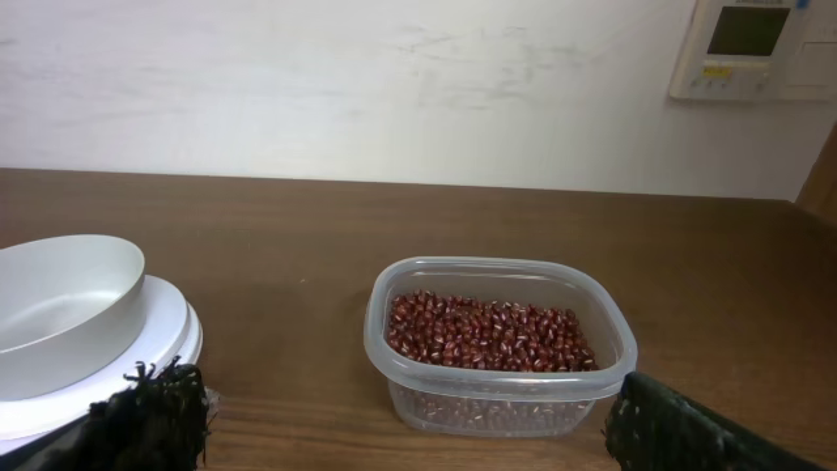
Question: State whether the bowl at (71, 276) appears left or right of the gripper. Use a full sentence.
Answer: The lateral correction needed for the bowl at (71, 276) is to the left.

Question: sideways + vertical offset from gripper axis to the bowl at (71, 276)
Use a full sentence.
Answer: To line the gripper up with the bowl at (71, 276) in its own frame, it should move 250 mm left and 83 mm down.

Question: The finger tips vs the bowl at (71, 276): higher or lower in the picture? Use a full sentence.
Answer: The finger tips are lower in the picture.

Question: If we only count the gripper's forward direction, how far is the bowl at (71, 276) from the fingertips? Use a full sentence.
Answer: The forward offset of the bowl at (71, 276) from the gripper's fingertips along the gripper's pointing direction is 191 mm.

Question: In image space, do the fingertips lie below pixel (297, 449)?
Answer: No.

